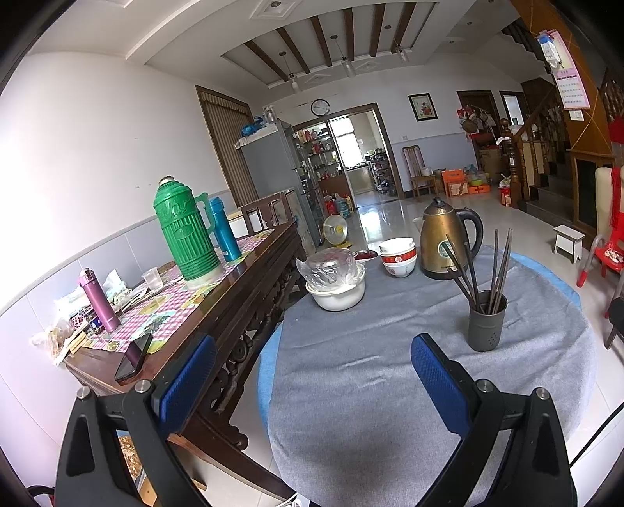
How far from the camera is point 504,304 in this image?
346mm

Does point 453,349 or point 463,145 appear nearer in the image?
point 453,349

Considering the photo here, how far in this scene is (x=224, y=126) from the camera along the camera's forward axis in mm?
2621

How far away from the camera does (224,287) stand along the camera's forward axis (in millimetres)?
597

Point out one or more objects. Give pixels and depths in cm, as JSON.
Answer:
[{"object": "phone", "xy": [135, 357], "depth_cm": 35.5}, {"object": "plastic-wrapped lid", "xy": [336, 281], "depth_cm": 65.3}, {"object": "wooden sideboard", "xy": [218, 312], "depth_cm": 51.8}, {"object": "dark grey utensil cup", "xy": [486, 327], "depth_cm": 34.9}, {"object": "green thermos", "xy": [185, 230], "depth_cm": 60.2}, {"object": "grey-clothed round table", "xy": [371, 390], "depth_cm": 41.3}]

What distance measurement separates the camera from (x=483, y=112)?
3323 mm

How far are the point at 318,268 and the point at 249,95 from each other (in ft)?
13.786

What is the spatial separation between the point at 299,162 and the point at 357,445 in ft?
11.404

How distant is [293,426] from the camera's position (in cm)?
38.5

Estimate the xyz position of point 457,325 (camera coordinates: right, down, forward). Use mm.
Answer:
(341, 133, 475)

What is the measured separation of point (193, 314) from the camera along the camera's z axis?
0.497 meters

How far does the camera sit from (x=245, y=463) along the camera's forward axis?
1.411 ft

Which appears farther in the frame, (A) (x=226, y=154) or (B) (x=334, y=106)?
(B) (x=334, y=106)

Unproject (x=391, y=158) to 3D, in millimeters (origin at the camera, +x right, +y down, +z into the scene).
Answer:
(1600, -2179, 4229)

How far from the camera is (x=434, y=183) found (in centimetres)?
396.3

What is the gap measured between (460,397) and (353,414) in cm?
38.0

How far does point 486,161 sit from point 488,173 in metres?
0.312
